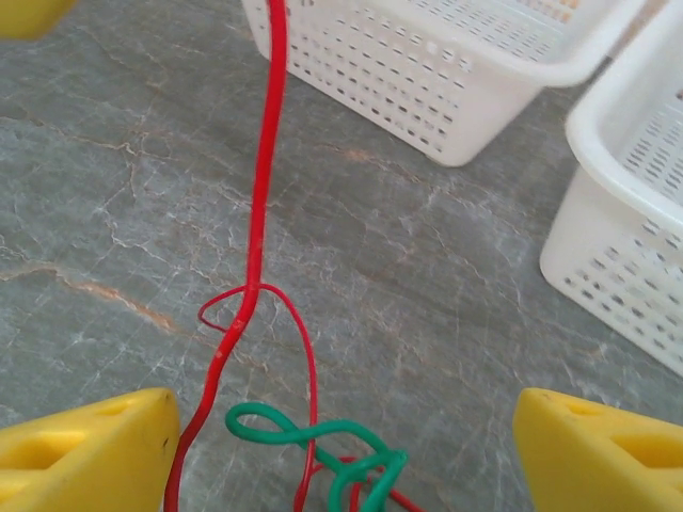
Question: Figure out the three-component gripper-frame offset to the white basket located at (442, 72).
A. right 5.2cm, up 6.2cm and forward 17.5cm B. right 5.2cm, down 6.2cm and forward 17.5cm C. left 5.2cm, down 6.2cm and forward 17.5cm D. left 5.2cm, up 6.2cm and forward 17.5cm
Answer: A. right 5.2cm, up 6.2cm and forward 17.5cm

